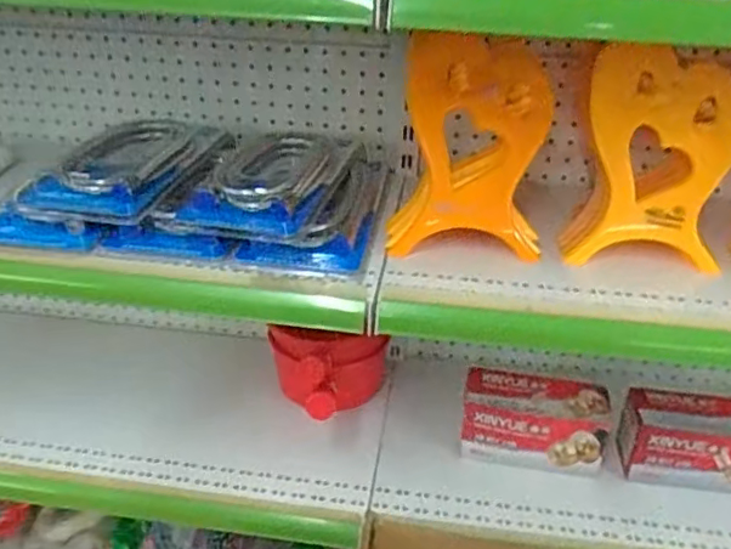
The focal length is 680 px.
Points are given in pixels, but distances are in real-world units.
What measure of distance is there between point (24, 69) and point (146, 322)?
1.544 ft

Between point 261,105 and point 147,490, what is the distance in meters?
0.55

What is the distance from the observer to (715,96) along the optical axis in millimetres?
699

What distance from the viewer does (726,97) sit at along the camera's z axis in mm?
696

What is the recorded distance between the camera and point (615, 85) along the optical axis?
2.376 feet

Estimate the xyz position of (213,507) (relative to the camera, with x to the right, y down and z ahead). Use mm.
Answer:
(-196, 299, 870)

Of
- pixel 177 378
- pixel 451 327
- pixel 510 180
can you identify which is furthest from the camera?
pixel 177 378

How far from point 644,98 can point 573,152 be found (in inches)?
9.07

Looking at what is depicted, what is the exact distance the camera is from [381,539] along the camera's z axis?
82.2cm

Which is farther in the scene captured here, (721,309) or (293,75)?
(293,75)

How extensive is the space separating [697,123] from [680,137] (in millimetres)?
21

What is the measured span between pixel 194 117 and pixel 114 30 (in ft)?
0.52

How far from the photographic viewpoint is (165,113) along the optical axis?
1028mm

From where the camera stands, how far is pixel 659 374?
112.7cm

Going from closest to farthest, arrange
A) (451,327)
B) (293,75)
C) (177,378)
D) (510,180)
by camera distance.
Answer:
(451,327), (510,180), (293,75), (177,378)

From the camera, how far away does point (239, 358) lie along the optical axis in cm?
118.8

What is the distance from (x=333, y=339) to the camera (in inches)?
37.82

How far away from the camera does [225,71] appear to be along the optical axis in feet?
3.18

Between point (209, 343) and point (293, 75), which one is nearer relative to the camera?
point (293, 75)

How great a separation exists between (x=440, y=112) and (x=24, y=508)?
0.97 m

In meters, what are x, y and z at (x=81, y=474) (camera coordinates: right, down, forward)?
(-0.380, 0.268, 0.907)

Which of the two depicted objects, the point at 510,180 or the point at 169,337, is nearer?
the point at 510,180

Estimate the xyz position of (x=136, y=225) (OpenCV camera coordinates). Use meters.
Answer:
(-0.250, -0.054, 0.739)
